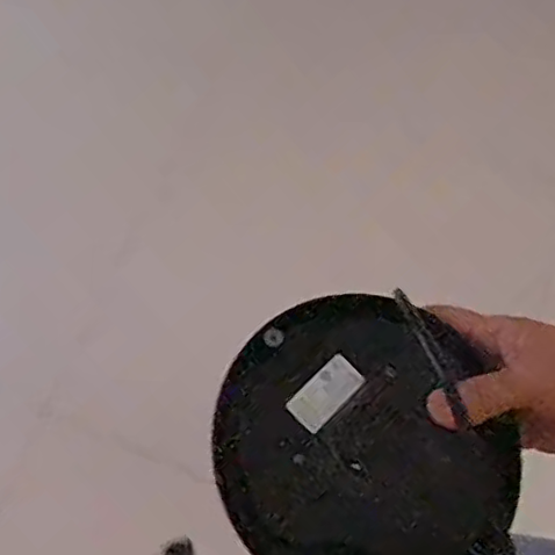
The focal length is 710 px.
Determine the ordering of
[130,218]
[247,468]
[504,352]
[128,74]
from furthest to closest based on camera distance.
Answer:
1. [130,218]
2. [128,74]
3. [504,352]
4. [247,468]

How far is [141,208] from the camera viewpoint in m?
2.645

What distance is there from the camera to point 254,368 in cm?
34.1

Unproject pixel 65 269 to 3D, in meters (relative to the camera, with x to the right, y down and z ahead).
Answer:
(-0.786, -0.027, 2.654)

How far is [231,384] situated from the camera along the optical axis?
0.337 m

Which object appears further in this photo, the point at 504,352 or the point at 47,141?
the point at 47,141

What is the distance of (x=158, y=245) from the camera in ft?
7.804

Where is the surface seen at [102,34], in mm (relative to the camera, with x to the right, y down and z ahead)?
(-539, -751, 2237)

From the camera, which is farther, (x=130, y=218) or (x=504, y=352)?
(x=130, y=218)

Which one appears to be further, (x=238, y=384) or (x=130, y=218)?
(x=130, y=218)

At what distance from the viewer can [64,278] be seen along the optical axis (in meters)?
2.639

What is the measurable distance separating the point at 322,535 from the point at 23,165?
2.693 metres

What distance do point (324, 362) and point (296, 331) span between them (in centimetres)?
2.1

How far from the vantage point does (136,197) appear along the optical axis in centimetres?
266.7

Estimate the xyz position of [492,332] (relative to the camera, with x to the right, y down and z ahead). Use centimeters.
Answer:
(11.4, 2.9, 37.0)

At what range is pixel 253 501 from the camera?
0.318 m

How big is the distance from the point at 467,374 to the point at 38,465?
3.892 ft

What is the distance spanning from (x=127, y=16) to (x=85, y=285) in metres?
0.937

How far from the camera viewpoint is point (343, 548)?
1.027 ft

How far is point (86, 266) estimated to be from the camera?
2.665 m

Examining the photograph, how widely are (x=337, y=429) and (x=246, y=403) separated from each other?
0.148 feet

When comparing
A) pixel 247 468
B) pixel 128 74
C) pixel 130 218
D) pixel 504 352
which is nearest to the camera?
pixel 247 468

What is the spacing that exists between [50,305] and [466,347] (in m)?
2.340
